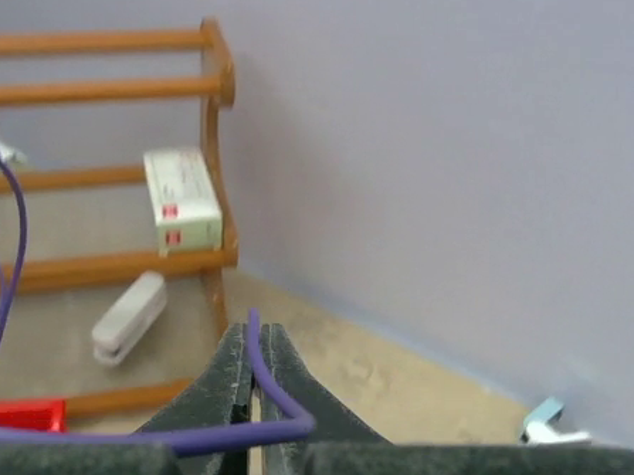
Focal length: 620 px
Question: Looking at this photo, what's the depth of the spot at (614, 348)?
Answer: ~56.7 cm

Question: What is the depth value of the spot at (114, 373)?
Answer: ~59.8 cm

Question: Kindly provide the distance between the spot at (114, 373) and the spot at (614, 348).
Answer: ~47.1 cm

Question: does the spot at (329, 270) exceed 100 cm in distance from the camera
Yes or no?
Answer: no

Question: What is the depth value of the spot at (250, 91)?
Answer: ~60.5 cm

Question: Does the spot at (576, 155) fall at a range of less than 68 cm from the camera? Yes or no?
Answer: yes

